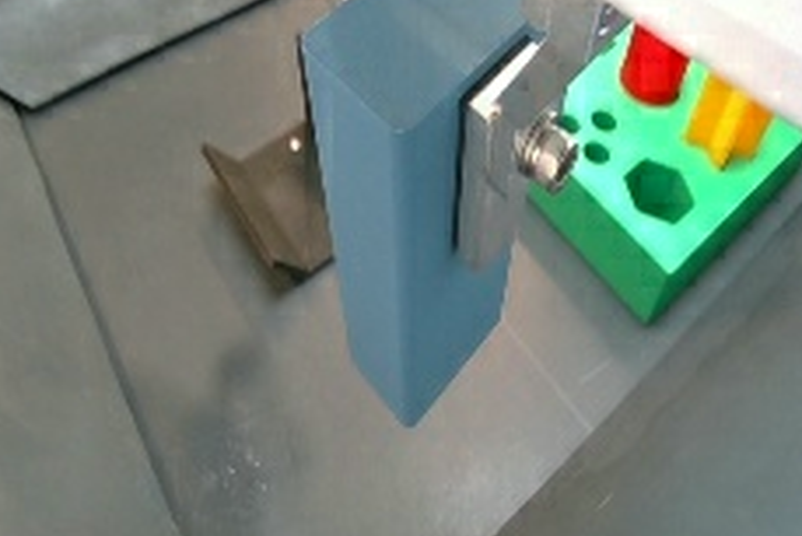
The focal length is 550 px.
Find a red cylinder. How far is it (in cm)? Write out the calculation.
Location: (653, 71)
Endpoints: (628, 59), (681, 77)
Size in pixels = √((681 − 628)² + (77 − 59)²) = 56 px
Actual size ≈ 4.3 cm
Distance from the camera = focal length × actual size / size in pixels = 550 × 4.3 / 56 = 42.2 cm
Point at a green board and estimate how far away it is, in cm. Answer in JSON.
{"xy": [628, 201], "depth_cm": 40.9}
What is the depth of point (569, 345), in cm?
41.0
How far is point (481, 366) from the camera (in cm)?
40.2
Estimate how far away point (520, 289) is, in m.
0.43
